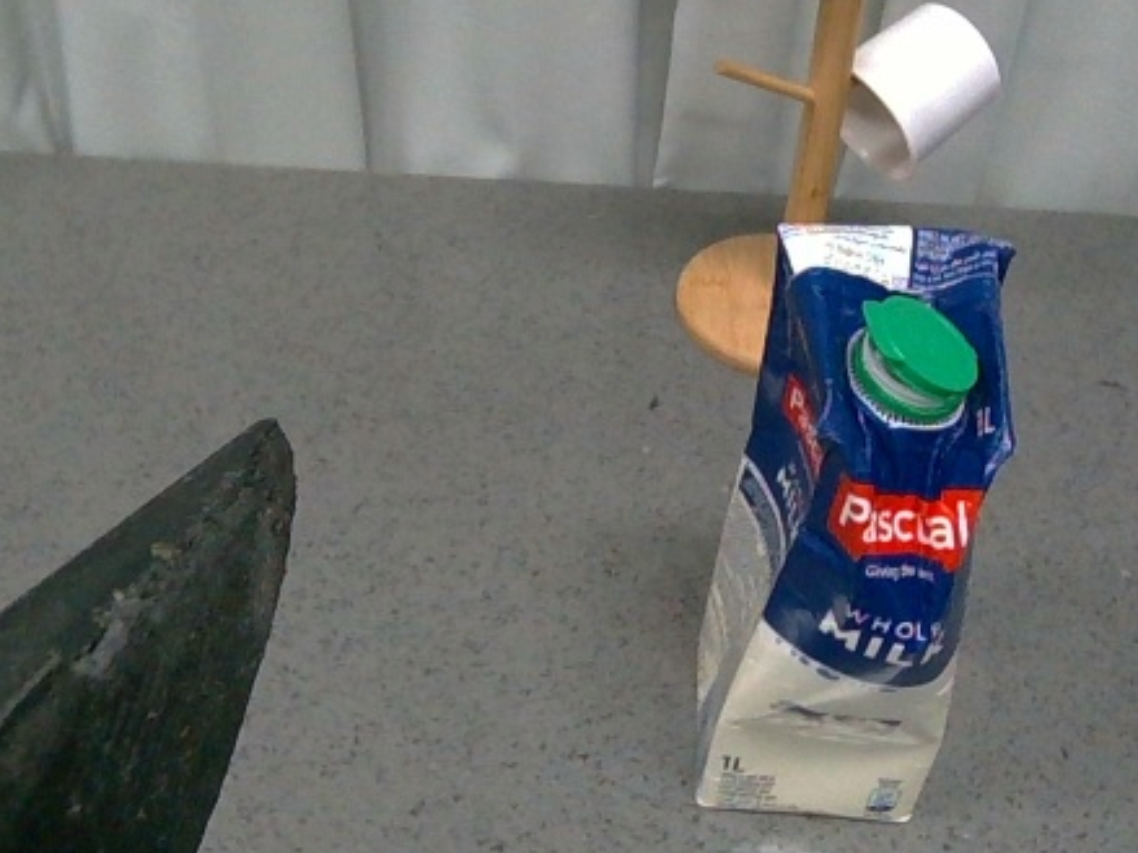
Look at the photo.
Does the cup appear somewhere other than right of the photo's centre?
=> no
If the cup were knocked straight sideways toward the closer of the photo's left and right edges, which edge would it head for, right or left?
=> right
